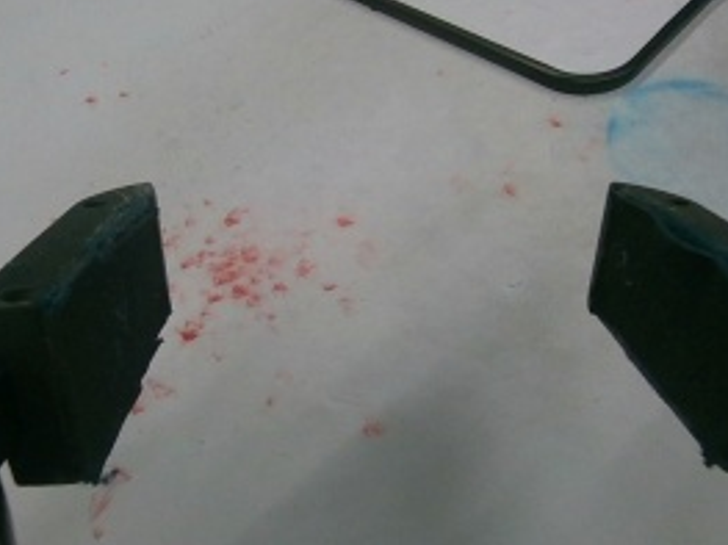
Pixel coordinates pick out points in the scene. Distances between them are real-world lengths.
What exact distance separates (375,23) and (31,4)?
0.151m

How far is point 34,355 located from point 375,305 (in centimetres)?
9.2

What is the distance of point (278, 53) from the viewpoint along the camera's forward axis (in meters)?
0.208

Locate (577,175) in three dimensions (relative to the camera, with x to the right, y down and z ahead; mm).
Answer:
(58, -26, 164)

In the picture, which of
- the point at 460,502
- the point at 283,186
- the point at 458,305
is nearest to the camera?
the point at 460,502

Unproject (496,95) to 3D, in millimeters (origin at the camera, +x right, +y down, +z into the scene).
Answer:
(41, -54, 184)

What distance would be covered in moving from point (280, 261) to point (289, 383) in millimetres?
35

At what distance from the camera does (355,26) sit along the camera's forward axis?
0.211 meters

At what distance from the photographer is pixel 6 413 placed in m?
0.068

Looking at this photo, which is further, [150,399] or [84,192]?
[84,192]

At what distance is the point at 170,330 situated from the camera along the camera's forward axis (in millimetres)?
152

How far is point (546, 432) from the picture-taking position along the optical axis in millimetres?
128

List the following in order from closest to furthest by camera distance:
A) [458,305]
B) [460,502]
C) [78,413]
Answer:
[78,413], [460,502], [458,305]

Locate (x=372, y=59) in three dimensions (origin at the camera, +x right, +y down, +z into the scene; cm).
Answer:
(0.3, -7.2, 20.0)

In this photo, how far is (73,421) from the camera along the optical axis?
0.233 ft

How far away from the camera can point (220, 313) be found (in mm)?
153

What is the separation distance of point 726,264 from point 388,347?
0.254 ft

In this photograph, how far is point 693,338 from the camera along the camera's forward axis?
8.8 cm

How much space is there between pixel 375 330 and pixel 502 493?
0.151 ft

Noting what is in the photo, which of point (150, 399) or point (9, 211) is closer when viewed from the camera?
point (150, 399)

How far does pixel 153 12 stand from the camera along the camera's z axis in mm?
232

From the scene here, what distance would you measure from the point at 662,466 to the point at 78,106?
0.205m

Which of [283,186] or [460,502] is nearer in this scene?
[460,502]
